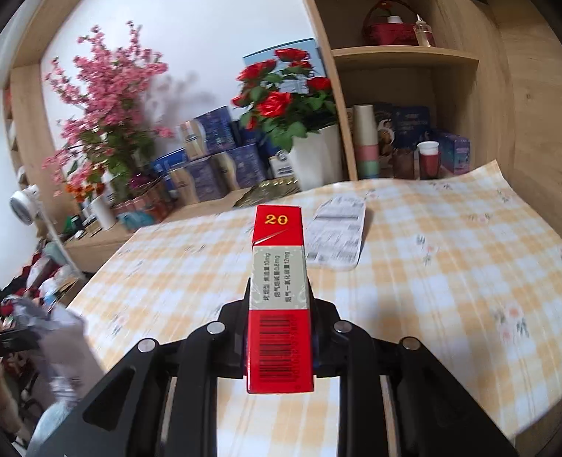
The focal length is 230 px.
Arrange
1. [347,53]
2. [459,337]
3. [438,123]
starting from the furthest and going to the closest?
[438,123] > [347,53] > [459,337]

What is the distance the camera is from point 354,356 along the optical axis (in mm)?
61

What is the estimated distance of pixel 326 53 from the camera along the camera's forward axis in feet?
1.281

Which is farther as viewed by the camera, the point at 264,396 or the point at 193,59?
the point at 193,59

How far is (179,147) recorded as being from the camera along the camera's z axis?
0.998 metres

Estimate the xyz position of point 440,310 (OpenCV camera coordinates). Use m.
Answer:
(0.197, 0.100, 0.216)

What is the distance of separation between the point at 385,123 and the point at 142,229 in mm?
921

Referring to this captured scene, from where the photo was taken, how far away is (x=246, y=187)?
2.863 feet

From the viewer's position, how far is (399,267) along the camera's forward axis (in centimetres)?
29.9

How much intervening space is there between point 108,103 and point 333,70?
856 millimetres

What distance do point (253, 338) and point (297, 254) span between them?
41mm

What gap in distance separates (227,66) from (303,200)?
0.689 metres

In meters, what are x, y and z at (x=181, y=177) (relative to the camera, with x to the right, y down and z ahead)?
(-0.402, -0.206, 0.844)

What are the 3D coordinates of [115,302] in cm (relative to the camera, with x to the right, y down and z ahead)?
(-36.5, 16.4, 38.3)

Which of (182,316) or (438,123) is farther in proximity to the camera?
(438,123)

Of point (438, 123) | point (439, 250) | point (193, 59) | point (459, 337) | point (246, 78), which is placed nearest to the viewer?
point (459, 337)

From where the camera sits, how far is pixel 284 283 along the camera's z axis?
89mm

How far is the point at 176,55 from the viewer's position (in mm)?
732

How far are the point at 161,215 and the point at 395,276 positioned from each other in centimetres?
86.9

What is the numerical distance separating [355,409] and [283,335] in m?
0.038

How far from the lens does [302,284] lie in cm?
8.9

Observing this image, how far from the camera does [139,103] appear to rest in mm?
870

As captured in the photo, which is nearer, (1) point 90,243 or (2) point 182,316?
(2) point 182,316
